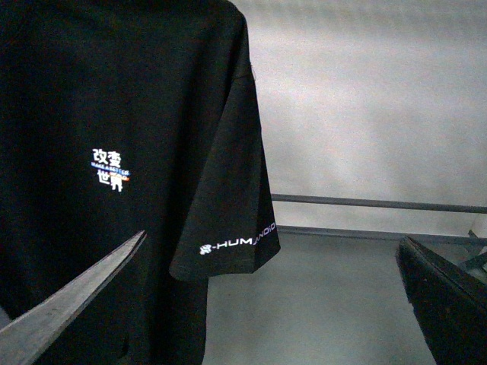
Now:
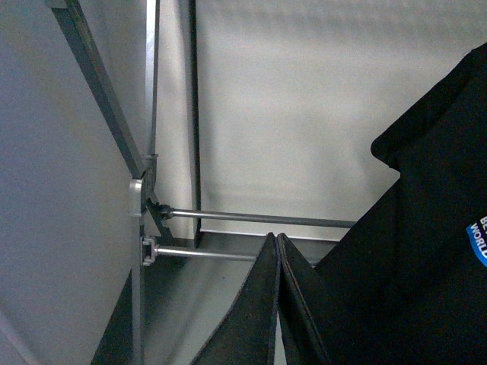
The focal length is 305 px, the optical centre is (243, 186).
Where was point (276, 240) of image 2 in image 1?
on the gripper
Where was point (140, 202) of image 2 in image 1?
hidden
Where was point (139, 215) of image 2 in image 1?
hidden
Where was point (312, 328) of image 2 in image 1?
on the gripper
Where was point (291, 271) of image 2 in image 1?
on the gripper
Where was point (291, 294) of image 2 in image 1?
on the gripper
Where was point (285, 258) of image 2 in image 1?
on the gripper
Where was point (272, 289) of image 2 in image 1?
on the gripper
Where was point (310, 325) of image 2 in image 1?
on the gripper
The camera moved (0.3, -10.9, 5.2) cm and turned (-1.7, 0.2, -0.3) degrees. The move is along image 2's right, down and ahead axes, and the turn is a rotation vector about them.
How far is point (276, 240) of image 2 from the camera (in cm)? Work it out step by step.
In image 1: it moves with the camera, so can't triangulate
Depth ≈ 9.3 cm
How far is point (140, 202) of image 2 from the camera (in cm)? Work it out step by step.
In image 1: hidden, so can't triangulate
Depth ≈ 80.6 cm
